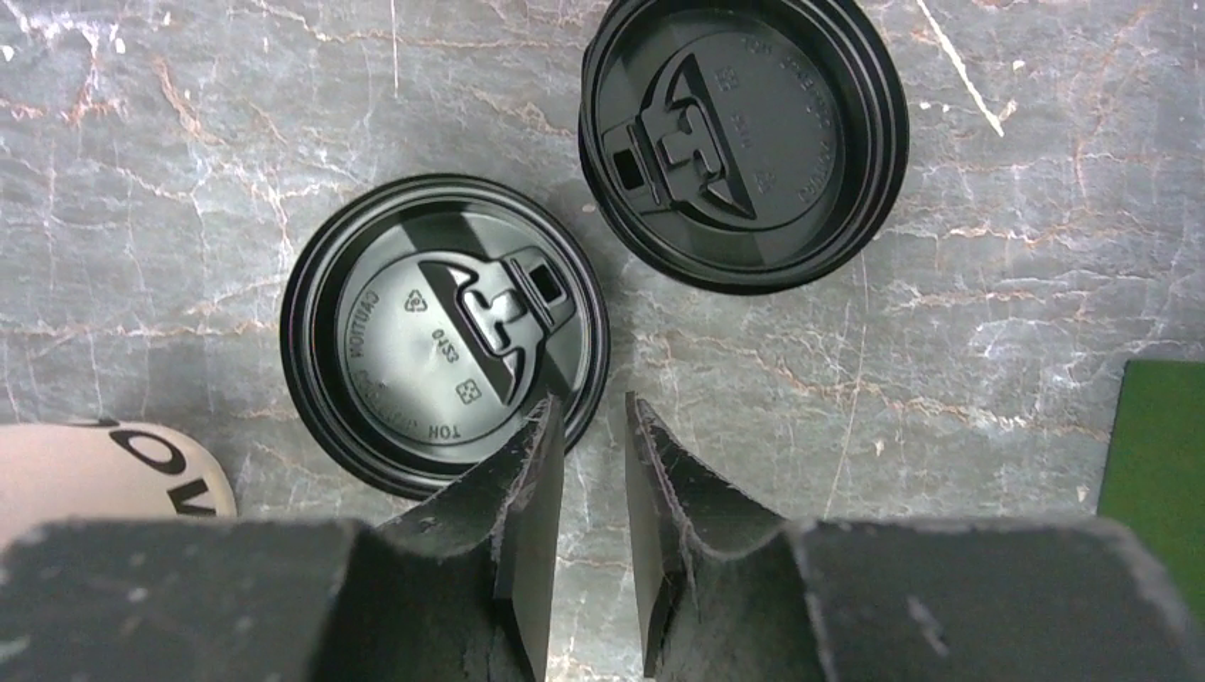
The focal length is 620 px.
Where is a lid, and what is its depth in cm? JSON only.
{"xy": [445, 313], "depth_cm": 18.4}
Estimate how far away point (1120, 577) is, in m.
0.032
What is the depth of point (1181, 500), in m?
0.178
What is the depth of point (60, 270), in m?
0.182
